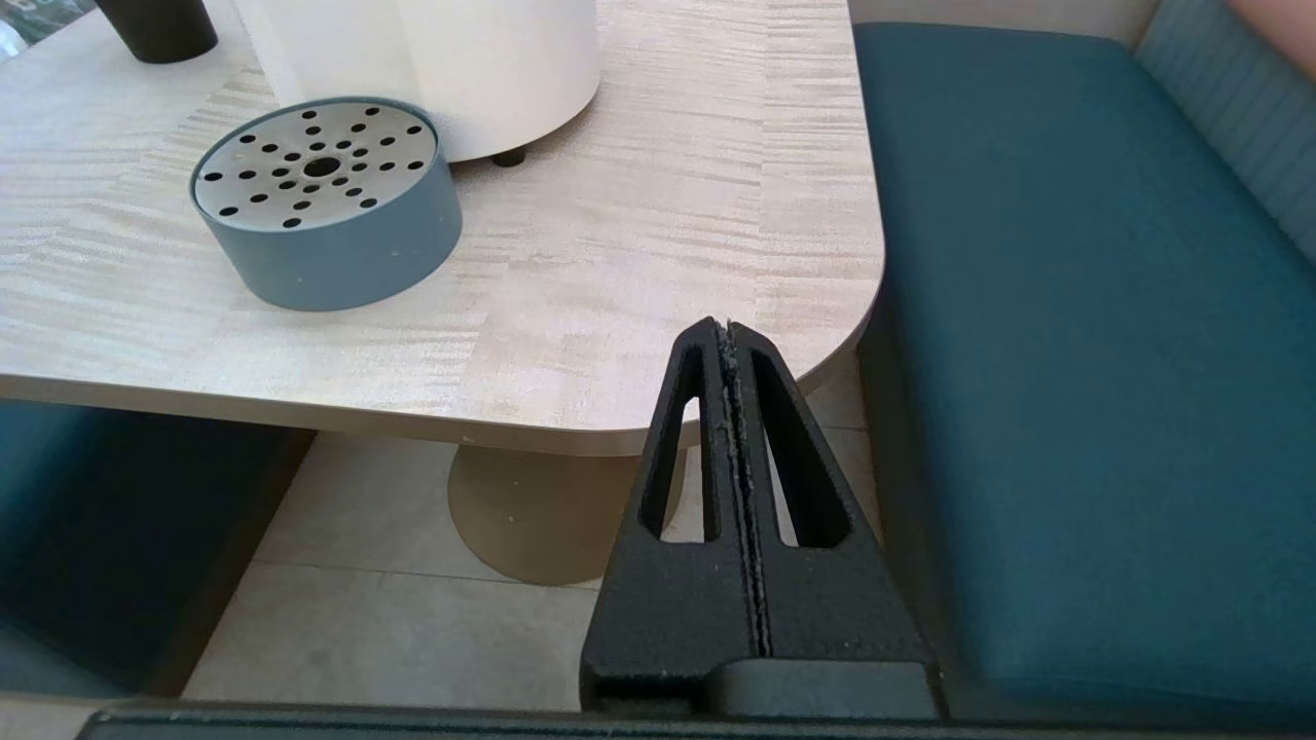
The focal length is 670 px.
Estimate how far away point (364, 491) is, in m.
1.173
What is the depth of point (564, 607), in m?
1.038
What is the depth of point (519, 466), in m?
1.172
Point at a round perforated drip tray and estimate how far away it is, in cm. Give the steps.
Location: (322, 186)
Edge pixels: (218, 239), (446, 168)
Apparent size = √((446 − 218)² + (239 − 168)²) = 239 px
Physical size ≈ 11.1 cm
Depth = focal length × physical size / apparent size = 670 × 11.1 / 239 = 31.1 cm
